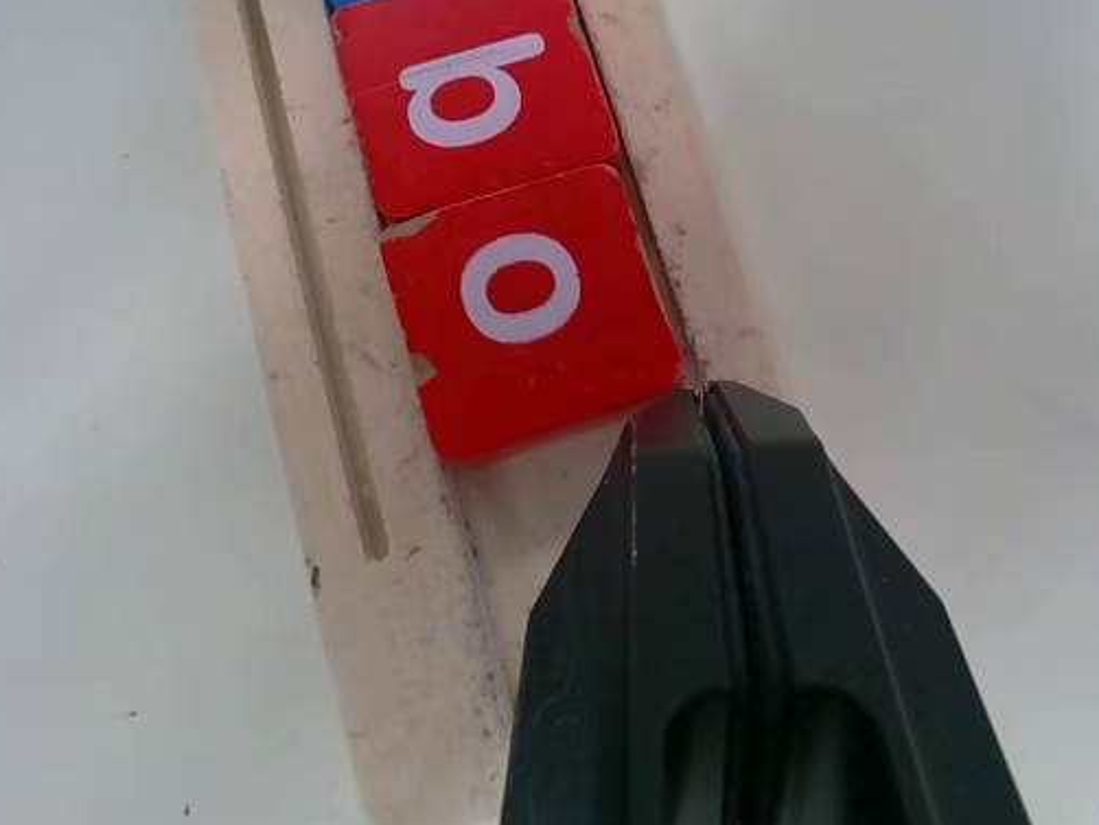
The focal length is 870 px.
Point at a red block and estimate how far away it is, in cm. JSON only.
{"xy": [469, 75], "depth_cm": 11.0}
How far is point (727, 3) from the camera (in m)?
0.121
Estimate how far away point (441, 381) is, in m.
0.101
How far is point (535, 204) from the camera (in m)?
0.104
